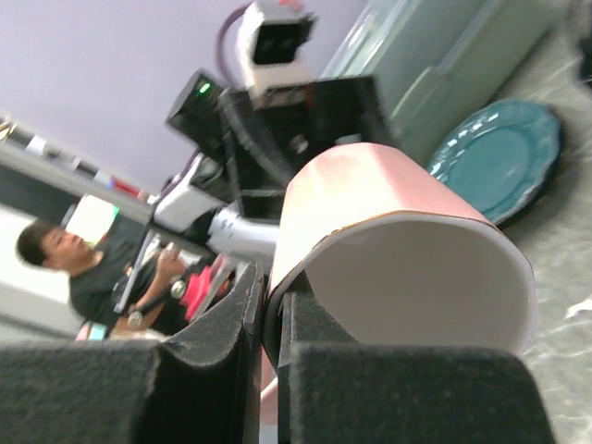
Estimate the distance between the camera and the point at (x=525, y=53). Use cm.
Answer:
60.5 cm.
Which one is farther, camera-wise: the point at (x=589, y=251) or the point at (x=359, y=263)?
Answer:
The point at (x=589, y=251).
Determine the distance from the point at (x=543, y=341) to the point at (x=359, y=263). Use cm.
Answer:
35.6 cm.
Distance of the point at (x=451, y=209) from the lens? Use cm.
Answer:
11.2 cm.
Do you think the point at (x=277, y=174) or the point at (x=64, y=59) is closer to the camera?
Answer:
The point at (x=277, y=174).
